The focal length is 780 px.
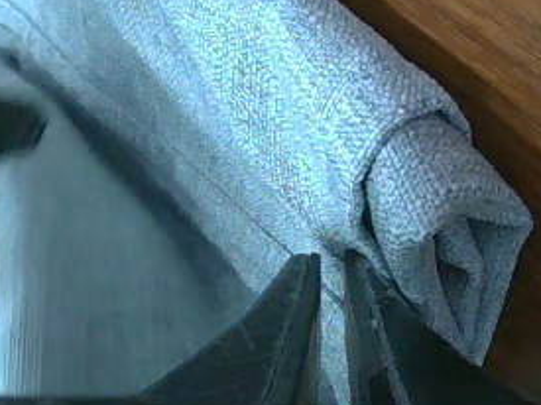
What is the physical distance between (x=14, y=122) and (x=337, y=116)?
0.092 metres

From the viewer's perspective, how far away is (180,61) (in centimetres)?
16.4

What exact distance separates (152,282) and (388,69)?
4.11 inches

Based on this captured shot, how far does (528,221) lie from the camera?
0.111 m

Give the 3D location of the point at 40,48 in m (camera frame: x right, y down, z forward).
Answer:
(-0.070, -0.048, 0.243)

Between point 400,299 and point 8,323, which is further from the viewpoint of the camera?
point 8,323

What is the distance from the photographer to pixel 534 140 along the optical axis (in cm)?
10.7

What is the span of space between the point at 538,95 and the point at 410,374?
0.043m

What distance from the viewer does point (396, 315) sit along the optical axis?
0.107 meters

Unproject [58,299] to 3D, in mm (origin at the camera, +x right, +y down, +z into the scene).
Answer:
(-50, 23, 191)

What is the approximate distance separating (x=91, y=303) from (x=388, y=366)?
0.113 m

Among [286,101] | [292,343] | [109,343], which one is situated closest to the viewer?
[292,343]

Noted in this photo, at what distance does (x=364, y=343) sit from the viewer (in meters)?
0.109

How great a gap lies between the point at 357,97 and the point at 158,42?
0.230ft

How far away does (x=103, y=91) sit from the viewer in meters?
0.214

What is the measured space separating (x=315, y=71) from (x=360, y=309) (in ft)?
0.120

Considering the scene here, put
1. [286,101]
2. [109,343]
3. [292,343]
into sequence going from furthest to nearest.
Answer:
[109,343], [286,101], [292,343]

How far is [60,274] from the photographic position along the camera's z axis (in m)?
0.195

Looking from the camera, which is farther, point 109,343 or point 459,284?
point 109,343

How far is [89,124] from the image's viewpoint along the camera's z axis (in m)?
0.228

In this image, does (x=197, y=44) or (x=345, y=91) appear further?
(x=197, y=44)

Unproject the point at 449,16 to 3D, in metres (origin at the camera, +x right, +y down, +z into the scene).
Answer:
(0.026, -0.027, 0.111)

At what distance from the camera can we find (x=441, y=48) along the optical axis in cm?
11.5
